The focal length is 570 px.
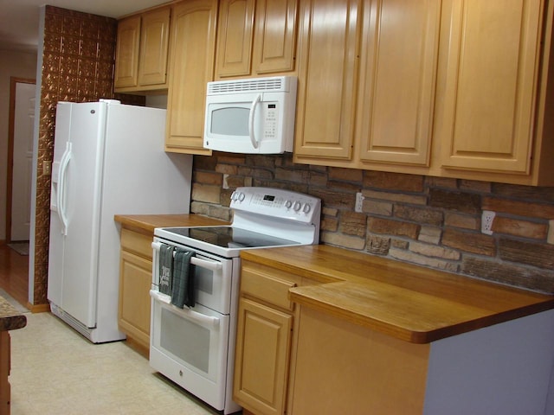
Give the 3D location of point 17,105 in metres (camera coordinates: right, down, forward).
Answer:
(-3.11, -1.23, 6.84)

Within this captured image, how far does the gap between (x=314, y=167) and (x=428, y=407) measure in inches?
70.4

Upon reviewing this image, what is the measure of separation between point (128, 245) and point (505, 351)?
2.49 metres

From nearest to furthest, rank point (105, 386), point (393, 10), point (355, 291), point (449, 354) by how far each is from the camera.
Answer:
point (449, 354) → point (355, 291) → point (393, 10) → point (105, 386)

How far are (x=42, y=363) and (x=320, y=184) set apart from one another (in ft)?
6.52

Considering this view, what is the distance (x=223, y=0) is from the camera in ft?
11.4

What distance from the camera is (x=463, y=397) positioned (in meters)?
1.87

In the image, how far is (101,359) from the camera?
3578mm

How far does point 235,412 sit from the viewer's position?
116 inches

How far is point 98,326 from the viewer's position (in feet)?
12.5

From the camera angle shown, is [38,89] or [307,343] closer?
[307,343]

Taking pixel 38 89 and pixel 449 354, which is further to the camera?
pixel 38 89

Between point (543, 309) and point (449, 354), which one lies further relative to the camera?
point (543, 309)

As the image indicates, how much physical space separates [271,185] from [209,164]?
72cm

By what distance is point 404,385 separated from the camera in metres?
1.73

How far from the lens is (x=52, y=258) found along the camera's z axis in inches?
168

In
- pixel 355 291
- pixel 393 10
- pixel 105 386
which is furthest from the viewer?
pixel 105 386

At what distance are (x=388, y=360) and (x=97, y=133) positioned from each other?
265 cm

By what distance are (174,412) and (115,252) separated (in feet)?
4.38

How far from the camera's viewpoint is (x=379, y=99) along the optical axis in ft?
8.32

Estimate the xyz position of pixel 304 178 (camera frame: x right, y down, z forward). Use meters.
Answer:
(0.16, -0.17, 3.35)

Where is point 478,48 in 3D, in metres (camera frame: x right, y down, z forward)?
(0.76, -0.60, 2.15)

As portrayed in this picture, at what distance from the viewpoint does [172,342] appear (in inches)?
125
